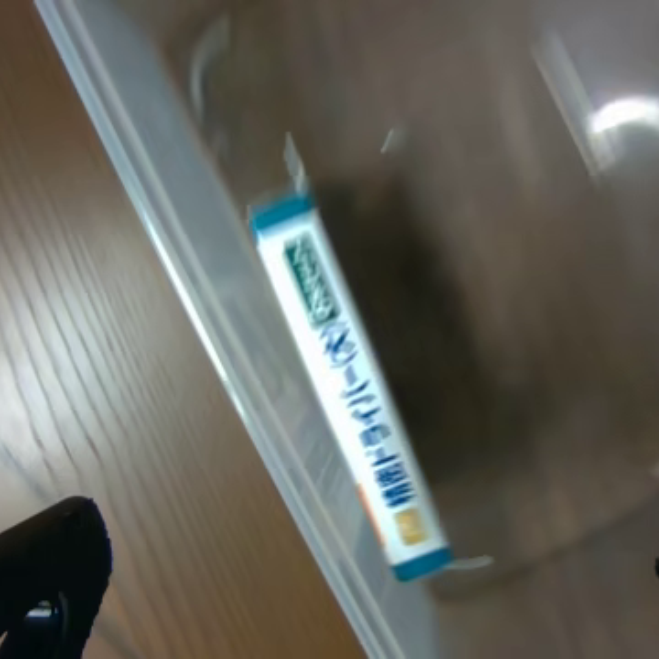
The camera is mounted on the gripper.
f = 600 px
**Question:** Estimate how far the container located at [573, 172] sits to the left or right of the gripper tips.
**Answer:** Approximately 0.090 meters right.

**Question:** Say the depth of the container located at [573, 172].
**Answer:** Approximately 0.272 meters.

**Question:** wrist view, how much up or down to line the jaws with the container located at [573, 172]?
**Answer:** Offset is 0.023 meters up.

